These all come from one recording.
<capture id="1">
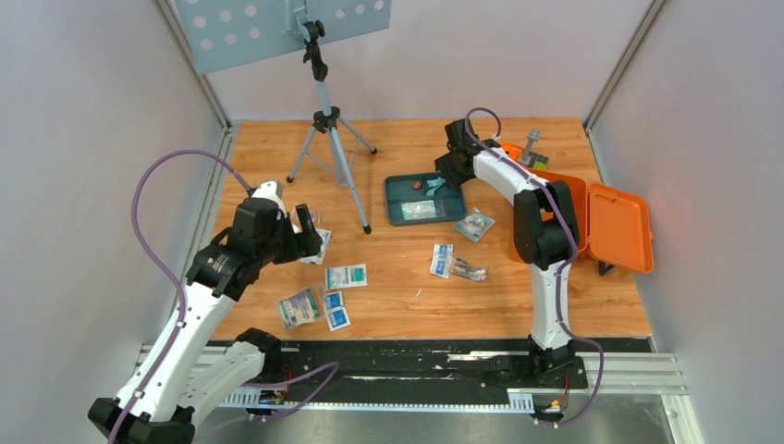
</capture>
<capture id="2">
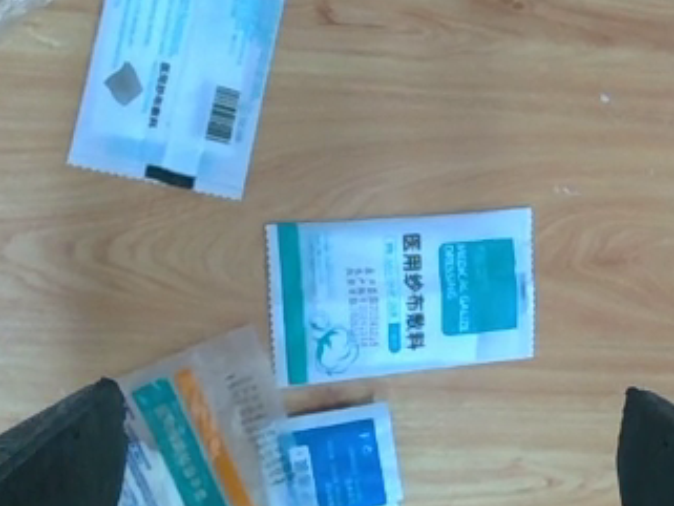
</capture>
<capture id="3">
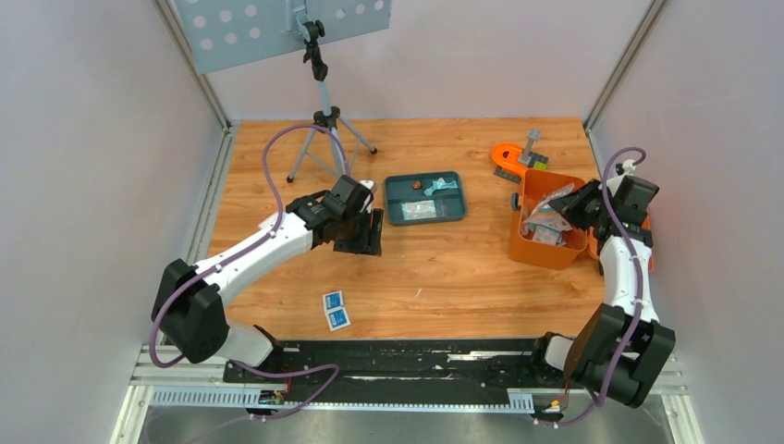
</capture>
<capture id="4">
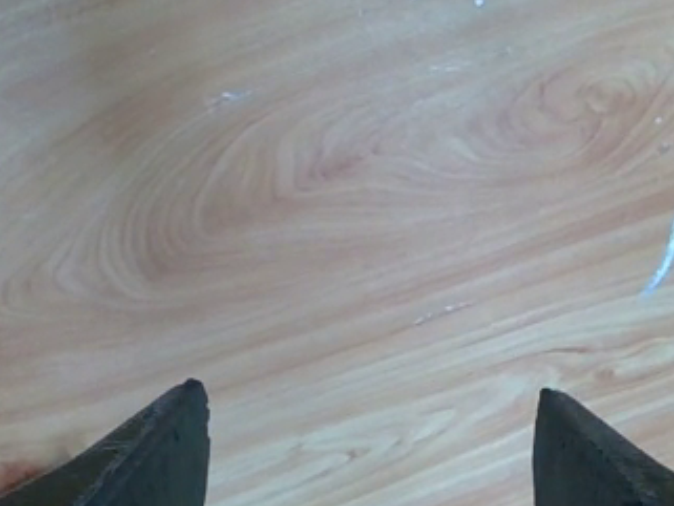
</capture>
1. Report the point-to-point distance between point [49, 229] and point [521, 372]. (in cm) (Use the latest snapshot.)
14.8 cm
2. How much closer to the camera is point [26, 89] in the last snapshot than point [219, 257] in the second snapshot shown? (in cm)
10.2 cm
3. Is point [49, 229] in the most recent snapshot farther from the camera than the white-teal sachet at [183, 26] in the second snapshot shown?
nope
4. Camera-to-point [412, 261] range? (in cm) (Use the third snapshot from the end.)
34.2 cm
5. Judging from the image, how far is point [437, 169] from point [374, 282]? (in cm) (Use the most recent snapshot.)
3.7 cm
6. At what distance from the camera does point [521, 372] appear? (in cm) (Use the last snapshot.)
28.6 cm
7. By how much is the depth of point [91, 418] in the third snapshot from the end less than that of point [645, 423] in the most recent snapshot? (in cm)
17.4 cm
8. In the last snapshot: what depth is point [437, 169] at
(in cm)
25.5 cm
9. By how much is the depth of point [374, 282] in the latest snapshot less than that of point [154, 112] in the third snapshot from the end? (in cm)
5.4 cm
